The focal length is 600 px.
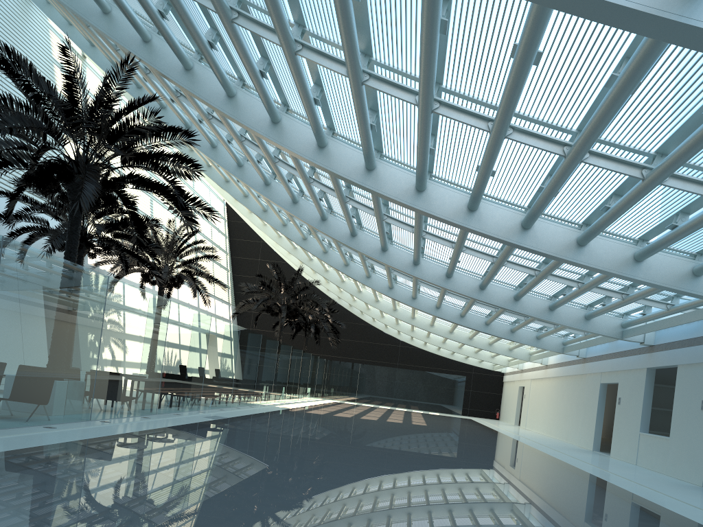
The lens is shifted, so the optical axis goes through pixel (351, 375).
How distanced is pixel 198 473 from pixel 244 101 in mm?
7022

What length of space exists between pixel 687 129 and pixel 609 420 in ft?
89.5

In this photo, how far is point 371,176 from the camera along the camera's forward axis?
34.2 ft

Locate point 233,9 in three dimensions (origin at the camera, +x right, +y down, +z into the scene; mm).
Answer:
(-1519, -4692, 7678)

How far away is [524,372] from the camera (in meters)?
33.4

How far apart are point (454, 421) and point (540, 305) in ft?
50.1

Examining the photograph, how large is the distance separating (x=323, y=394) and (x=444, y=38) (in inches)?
1333

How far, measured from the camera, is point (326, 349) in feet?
137

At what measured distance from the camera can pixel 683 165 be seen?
7.17 metres

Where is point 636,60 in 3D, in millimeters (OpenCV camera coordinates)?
(2403, -2654, 5055)

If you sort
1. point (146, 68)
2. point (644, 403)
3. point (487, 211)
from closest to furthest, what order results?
point (487, 211)
point (146, 68)
point (644, 403)

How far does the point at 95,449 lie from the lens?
7969 millimetres

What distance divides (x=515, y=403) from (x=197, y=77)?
27952 mm

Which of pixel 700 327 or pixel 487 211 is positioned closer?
pixel 487 211

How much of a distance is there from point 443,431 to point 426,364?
1990 centimetres

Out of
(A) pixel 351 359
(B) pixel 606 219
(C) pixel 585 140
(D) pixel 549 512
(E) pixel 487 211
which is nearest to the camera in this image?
(C) pixel 585 140

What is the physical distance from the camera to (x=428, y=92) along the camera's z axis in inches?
272

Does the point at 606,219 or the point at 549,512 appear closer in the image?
the point at 549,512

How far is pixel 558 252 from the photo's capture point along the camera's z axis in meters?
10.1

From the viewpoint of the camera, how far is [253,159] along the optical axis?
1504cm

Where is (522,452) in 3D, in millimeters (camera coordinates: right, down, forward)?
(4637, 2105, 16203)

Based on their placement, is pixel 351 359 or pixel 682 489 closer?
pixel 682 489

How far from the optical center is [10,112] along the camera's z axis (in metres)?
9.65
